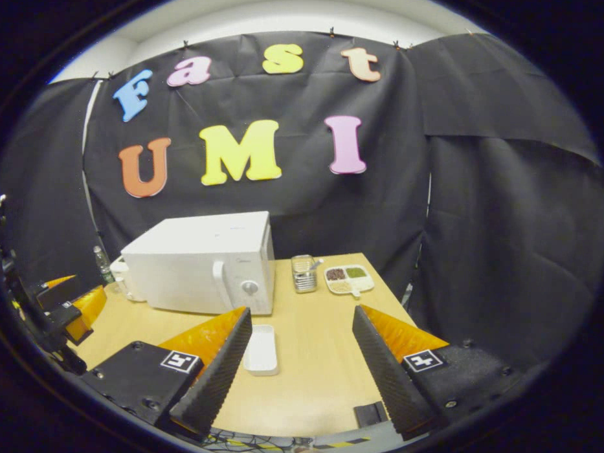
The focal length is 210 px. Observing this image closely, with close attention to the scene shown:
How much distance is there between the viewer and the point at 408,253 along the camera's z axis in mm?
1059

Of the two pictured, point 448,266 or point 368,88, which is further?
point 448,266

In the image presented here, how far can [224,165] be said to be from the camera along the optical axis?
0.851 metres

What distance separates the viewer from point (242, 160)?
852 millimetres

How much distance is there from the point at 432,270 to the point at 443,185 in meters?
0.545

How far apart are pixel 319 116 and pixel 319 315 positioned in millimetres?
891

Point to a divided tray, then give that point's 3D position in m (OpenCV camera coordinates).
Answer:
(349, 278), at (0.177, 0.220, 0.735)

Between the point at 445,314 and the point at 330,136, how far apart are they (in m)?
1.279

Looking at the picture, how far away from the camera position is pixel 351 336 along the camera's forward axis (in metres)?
0.468

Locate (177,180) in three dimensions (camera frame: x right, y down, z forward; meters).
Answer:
(-0.577, -0.248, 0.814)

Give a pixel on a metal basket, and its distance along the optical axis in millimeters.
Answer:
(303,272), 668 millimeters

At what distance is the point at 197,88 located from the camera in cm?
66.8

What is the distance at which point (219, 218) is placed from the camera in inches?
27.35

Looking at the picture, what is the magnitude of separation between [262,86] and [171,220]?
0.781 m

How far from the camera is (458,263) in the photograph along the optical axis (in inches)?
31.80

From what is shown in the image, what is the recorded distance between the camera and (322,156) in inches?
33.82

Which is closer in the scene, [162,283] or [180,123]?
[162,283]

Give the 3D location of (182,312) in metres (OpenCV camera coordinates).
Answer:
(-0.385, 0.316, 0.529)

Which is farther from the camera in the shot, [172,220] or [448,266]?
[448,266]
